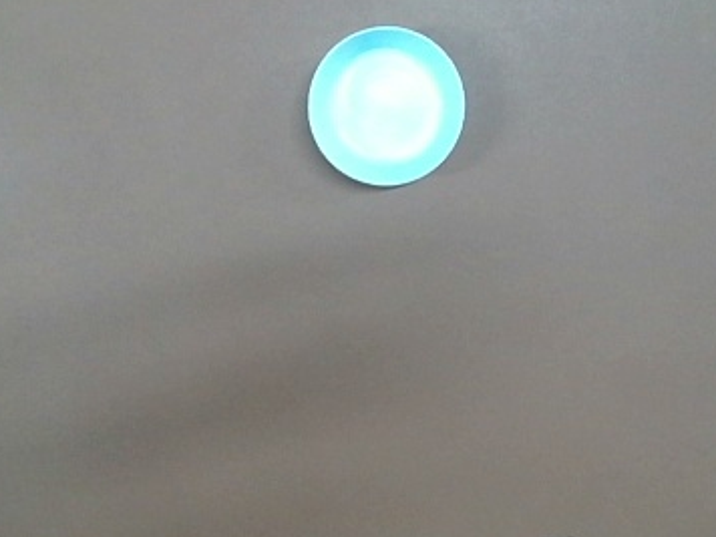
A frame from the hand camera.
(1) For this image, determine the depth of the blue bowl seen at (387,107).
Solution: around 24.7 inches
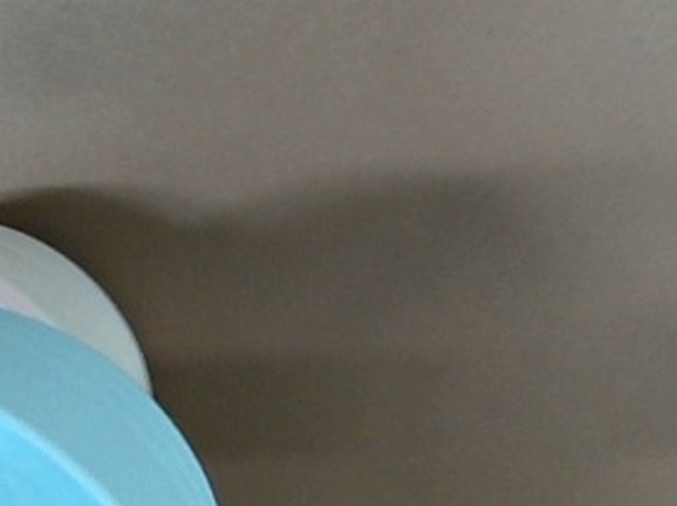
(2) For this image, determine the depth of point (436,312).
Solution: around 9.3 inches
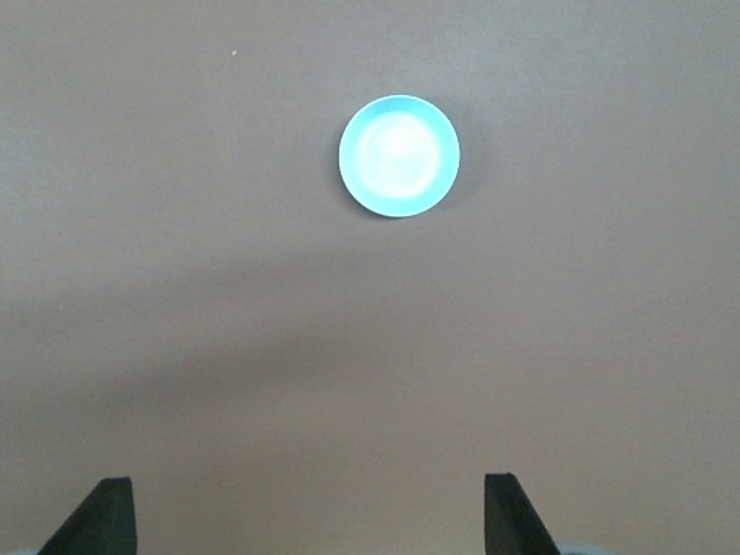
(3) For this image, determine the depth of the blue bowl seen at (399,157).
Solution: around 24.6 inches
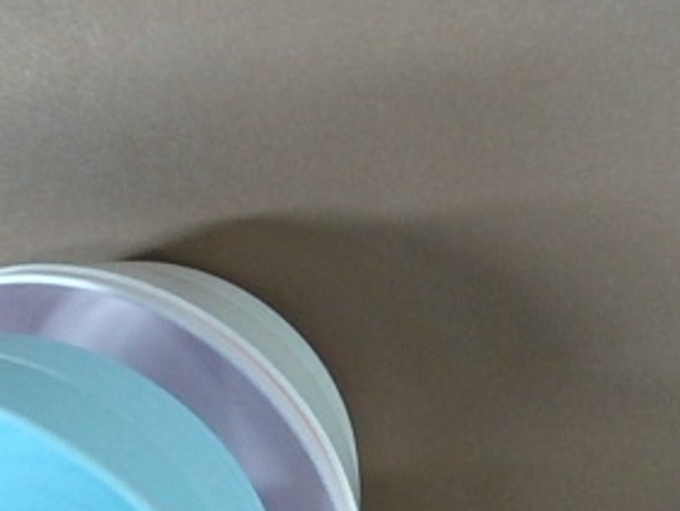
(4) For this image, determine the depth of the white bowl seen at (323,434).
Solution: around 7.4 inches
